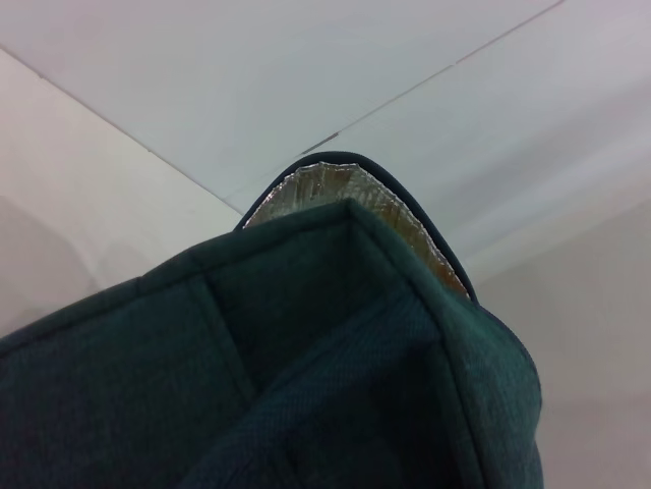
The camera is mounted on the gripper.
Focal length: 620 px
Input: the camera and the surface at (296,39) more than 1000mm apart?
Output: no
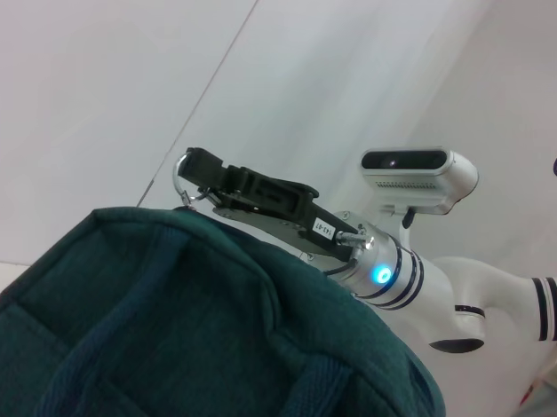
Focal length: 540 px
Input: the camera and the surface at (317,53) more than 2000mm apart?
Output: no
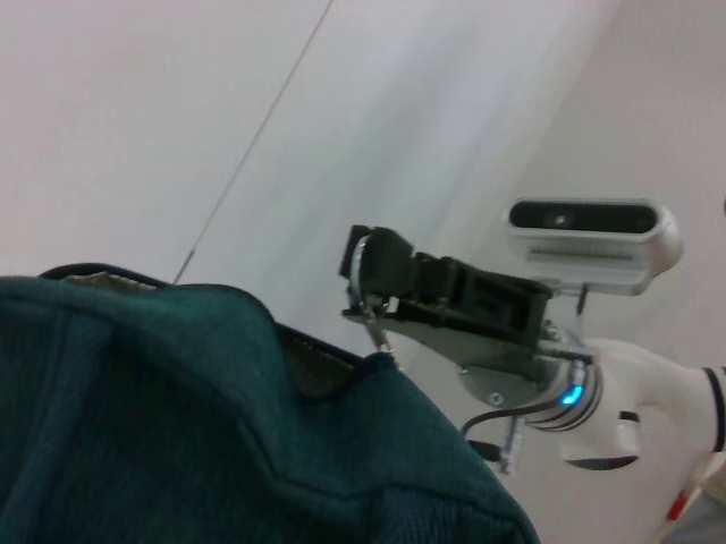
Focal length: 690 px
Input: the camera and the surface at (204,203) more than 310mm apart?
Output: yes
